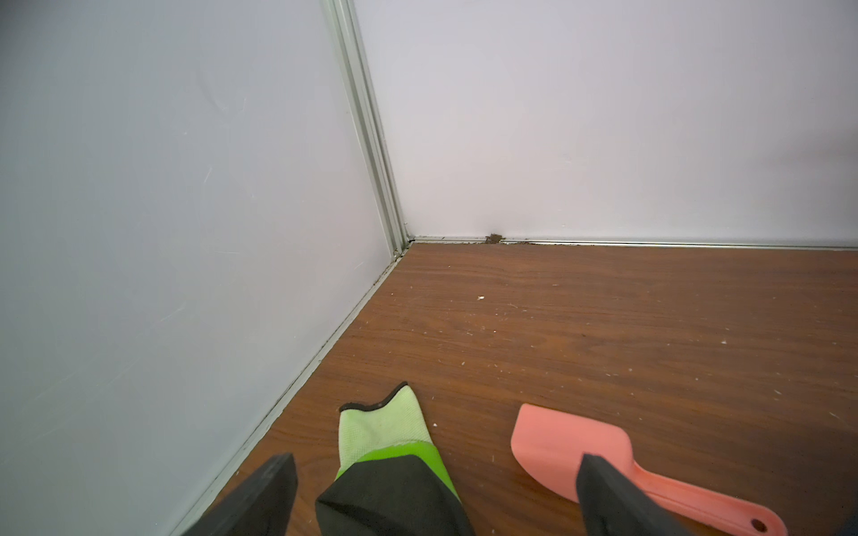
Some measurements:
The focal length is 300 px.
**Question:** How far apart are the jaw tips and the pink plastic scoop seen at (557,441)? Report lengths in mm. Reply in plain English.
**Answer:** About 154 mm.

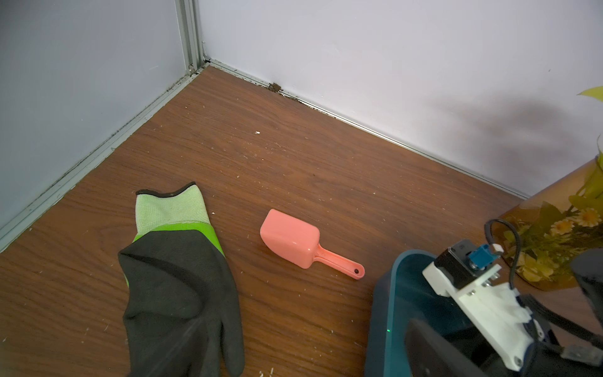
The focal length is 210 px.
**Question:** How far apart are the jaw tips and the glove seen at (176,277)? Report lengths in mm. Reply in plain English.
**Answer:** About 188 mm.

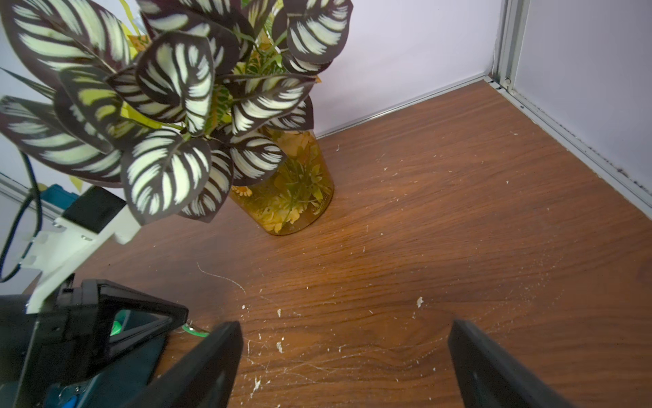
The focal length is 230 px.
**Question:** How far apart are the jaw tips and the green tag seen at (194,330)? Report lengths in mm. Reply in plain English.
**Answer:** About 315 mm.

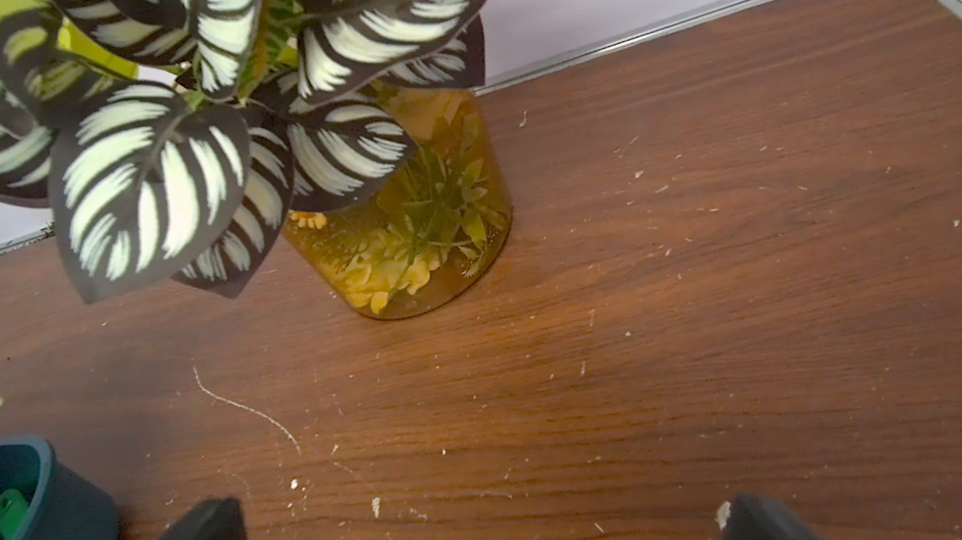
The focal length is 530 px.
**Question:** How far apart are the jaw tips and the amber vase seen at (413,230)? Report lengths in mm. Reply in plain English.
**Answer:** About 231 mm.

